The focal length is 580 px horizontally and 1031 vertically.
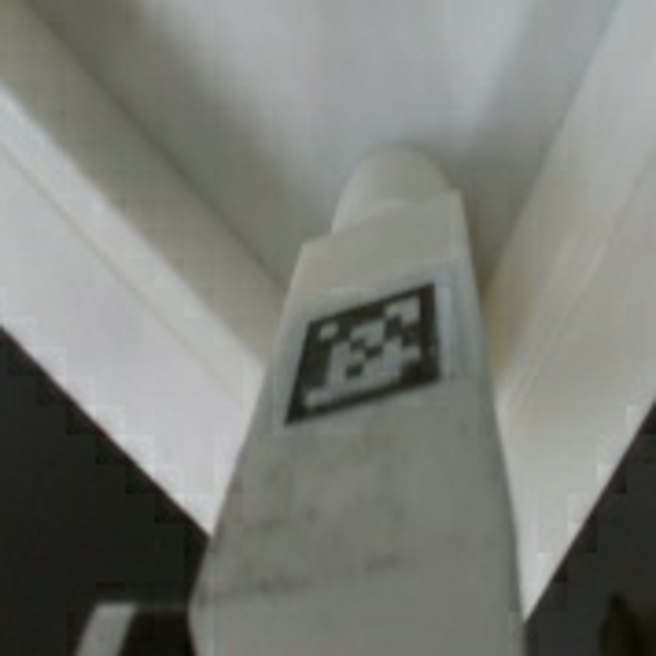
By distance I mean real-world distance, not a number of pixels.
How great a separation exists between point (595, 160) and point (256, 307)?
7.3 cm

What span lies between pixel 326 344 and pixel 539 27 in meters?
0.073

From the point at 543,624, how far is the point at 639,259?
76mm

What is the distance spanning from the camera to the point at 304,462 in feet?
0.216

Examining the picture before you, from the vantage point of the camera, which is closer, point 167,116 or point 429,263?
point 429,263

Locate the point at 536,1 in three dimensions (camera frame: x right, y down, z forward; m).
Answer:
(0.045, -0.040, 0.124)

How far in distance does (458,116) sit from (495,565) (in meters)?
0.091

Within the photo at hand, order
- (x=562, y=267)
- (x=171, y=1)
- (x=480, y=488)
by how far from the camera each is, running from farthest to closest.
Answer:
(x=171, y=1) → (x=562, y=267) → (x=480, y=488)

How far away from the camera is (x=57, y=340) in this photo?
128mm

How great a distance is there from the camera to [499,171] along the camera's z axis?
0.133 meters

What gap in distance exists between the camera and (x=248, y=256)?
144mm

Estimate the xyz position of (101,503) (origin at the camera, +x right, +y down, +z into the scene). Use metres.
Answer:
(-0.063, 0.028, 0.168)

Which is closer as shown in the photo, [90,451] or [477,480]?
[477,480]

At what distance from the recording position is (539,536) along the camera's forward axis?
12.1 cm

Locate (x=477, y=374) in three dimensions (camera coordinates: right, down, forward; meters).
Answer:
(0.018, 0.003, 0.069)

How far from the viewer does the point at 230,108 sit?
138 millimetres

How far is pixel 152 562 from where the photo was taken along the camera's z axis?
171 millimetres

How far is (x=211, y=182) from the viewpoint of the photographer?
143mm

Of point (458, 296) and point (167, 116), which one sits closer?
point (458, 296)

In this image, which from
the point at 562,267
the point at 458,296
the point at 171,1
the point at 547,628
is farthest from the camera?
the point at 547,628

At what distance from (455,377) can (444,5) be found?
73mm

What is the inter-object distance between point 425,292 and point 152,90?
82mm

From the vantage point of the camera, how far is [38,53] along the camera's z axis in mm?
132
